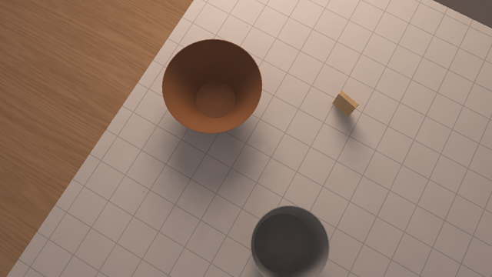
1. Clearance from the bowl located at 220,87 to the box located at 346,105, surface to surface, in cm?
13.4 centimetres
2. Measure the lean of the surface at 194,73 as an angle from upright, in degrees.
33°
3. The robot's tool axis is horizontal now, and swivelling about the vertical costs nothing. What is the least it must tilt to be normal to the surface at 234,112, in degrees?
34°
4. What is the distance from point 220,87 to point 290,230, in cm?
28.4 centimetres
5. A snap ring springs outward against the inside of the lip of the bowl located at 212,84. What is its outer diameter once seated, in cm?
16.3 centimetres
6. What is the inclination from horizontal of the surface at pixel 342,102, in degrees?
89°
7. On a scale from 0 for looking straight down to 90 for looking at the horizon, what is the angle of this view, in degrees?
13°
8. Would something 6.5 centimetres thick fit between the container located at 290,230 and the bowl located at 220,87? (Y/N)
Y
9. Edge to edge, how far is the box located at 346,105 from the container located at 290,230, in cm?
20.0 centimetres
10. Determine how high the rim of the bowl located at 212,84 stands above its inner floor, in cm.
7.4 centimetres
